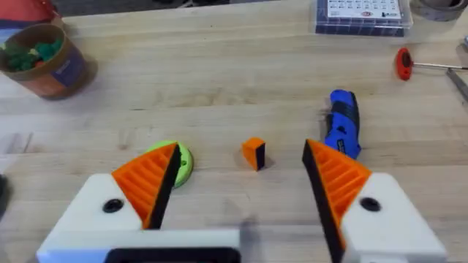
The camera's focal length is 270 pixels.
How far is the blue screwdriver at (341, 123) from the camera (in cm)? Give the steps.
True size ≈ 5.3 cm
Edges: (326, 122), (359, 125)
Size in the image = sqrt((359 - 326)^2 + (125 - 122)^2) = 33 px
Distance = focal length * true size / size in the image = 270 * 5.3 / 33 = 43.4 cm
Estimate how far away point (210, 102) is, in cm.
53.6
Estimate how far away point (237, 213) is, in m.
0.424
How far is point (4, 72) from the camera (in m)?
0.494
